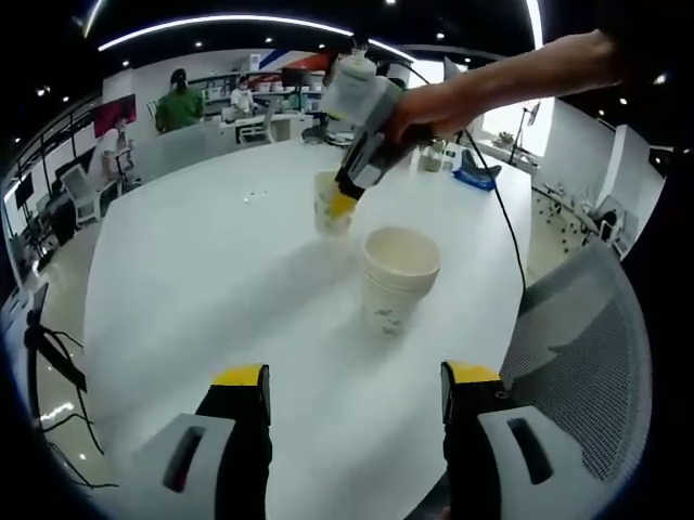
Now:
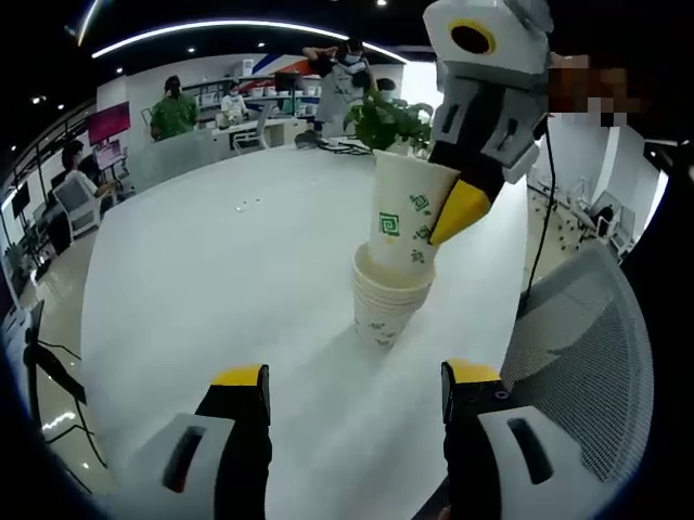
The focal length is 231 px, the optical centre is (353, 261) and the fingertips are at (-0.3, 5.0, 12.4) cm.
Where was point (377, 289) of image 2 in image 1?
[386, 275]
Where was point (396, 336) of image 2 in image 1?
[402, 324]
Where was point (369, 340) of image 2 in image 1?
[375, 328]
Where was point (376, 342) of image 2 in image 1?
[382, 330]
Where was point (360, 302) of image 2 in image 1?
[368, 289]
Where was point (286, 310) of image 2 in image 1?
[291, 299]
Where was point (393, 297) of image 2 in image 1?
[401, 283]
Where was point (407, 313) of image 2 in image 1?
[413, 300]
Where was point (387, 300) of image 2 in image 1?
[395, 286]
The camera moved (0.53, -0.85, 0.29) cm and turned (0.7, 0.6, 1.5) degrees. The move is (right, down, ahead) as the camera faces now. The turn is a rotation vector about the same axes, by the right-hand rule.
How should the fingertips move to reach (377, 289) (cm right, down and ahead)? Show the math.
Match in image 1: (386, 275)
Lens distortion: too large to triangulate
Depth: about 18.5 cm
Right of the camera = (x - centre x) * depth / focal length = (377 - 353) * 18.5 / 231 = 1.9 cm
Down from the camera = (y - centre y) * depth / focal length = (289 - 261) * 18.5 / 231 = 2.2 cm
From the fingertips = (right, down, depth) - fingertips = (1.9, 2.2, 18.5) - (-0.3, 5.0, 12.4) = (2.2, -2.8, 6.1) cm
Between the fingers? no
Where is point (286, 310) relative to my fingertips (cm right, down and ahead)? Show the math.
Match in image 1: (291, 299)
Lens distortion: small
Corrected for the turn = (291, 299) rotated by (-0.7, -0.6, -1.5) degrees = (289, 304)
Shift in y = 304 - 310 = -6 px, too small to triangulate
Depth: about 28.1 cm
Right of the camera: about -8.5 cm
Down from the camera: about 6.2 cm
From the fingertips = (right, down, depth) - fingertips = (-8.5, 6.2, 28.1) - (-0.3, 5.0, 12.4) = (-8.2, 1.2, 15.7) cm
Between the fingers? no
